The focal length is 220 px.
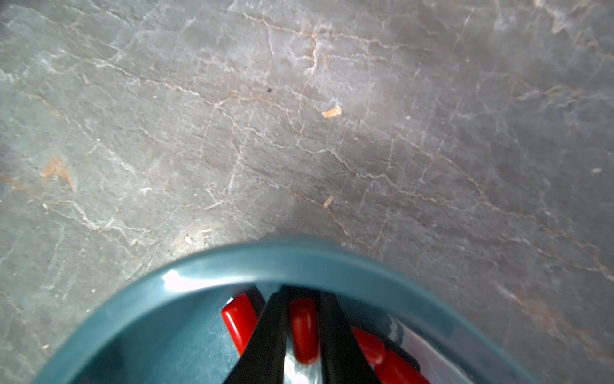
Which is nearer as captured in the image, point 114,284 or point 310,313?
point 310,313

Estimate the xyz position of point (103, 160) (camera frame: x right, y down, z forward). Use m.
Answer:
(-0.099, -0.012, 0.106)

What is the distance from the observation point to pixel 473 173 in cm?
9.8

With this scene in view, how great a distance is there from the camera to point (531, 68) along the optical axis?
9.7 centimetres

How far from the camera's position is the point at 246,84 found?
10.3 centimetres

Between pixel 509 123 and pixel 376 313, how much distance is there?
0.328 ft

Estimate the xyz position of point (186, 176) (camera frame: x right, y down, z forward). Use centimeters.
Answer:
(-5.6, -0.4, 10.4)

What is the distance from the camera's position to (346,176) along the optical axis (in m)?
0.101

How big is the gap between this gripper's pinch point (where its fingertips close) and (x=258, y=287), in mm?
22

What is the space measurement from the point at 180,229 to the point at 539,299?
0.554ft

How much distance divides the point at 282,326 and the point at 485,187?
10.4 centimetres

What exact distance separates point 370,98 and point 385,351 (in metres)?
0.104

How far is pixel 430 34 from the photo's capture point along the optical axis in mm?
99

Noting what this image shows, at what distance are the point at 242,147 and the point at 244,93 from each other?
0.024m

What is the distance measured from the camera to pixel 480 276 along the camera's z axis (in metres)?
0.098

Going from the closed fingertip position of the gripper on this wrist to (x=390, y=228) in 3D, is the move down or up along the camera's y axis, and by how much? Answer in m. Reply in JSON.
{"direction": "up", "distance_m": 0.032}

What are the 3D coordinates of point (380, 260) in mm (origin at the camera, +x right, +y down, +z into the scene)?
(36, 32, 100)

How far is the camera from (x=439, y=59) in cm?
9.9

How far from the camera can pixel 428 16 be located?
0.325 ft

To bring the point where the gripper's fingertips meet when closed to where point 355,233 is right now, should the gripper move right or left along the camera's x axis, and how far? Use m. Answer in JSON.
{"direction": "right", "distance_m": 0.024}

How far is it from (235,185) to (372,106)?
7.4 cm

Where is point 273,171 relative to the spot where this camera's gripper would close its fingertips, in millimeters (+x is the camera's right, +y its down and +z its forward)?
(-15, -57, 7)

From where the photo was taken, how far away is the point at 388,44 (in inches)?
3.94
